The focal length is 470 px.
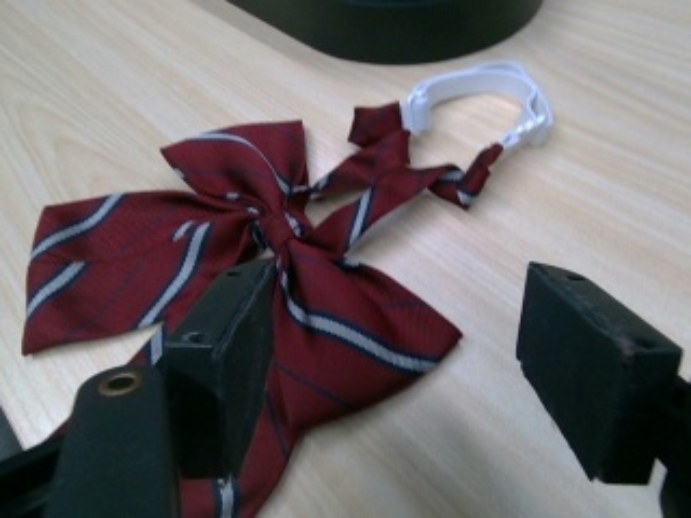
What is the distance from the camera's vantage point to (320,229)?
15.8cm

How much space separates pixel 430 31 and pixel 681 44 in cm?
11.8

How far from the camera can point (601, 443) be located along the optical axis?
0.231 ft

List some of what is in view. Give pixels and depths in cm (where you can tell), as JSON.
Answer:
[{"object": "bow tie", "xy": [281, 229]}, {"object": "white loop strap", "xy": [482, 85], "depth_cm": 20.6}]

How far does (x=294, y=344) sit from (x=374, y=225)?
0.190 ft

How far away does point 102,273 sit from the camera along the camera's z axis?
0.553 ft

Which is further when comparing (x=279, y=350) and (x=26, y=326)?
(x=26, y=326)

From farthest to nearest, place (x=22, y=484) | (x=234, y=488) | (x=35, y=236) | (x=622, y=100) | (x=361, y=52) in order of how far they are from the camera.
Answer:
(x=361, y=52) → (x=622, y=100) → (x=35, y=236) → (x=234, y=488) → (x=22, y=484)

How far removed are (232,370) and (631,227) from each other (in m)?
0.150

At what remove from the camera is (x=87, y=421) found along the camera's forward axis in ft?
0.187

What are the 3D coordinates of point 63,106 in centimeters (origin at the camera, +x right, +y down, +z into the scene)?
(-14.1, -7.6, 23.5)

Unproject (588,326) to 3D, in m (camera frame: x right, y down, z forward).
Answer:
(0.039, 0.011, 0.074)

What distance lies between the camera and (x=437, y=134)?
197 millimetres

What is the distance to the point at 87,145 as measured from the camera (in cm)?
21.6

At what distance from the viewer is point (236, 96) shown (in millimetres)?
226

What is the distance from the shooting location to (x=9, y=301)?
17.0cm

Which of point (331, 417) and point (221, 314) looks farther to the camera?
point (331, 417)
